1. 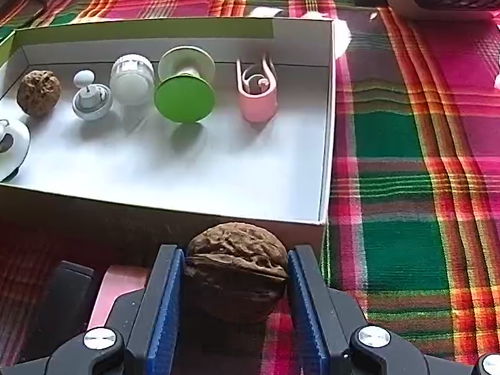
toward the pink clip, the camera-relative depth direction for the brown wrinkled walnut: farther
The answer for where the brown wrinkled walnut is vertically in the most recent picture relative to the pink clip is down.
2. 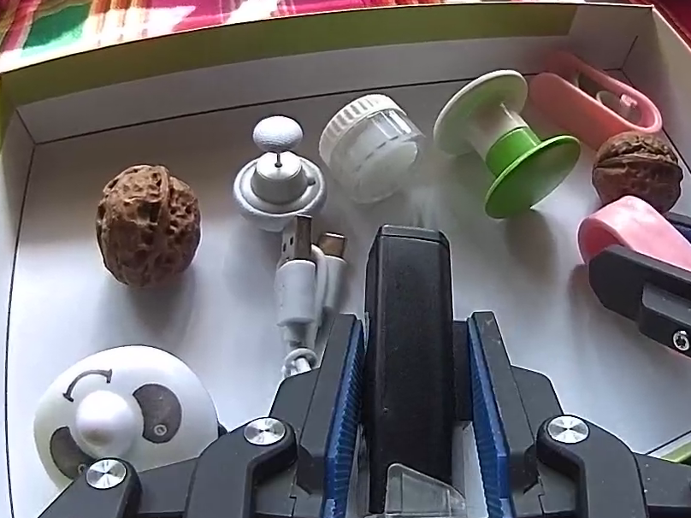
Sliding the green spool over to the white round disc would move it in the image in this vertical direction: down.
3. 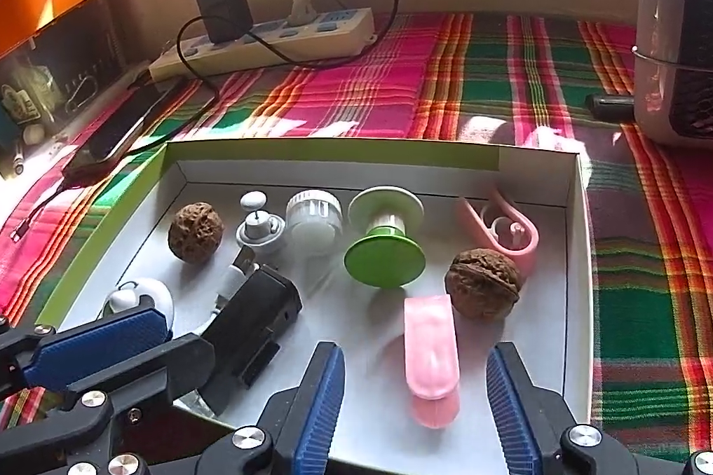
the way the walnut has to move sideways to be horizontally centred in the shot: left.
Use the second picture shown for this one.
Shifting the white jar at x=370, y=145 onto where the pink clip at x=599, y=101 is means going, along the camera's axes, 3.0 inches right, 0.8 inches up and 1.4 inches forward.
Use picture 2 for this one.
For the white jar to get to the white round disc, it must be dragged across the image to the left.
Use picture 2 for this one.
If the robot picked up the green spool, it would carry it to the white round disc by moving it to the left in the frame.
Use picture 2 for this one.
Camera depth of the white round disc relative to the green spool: closer.
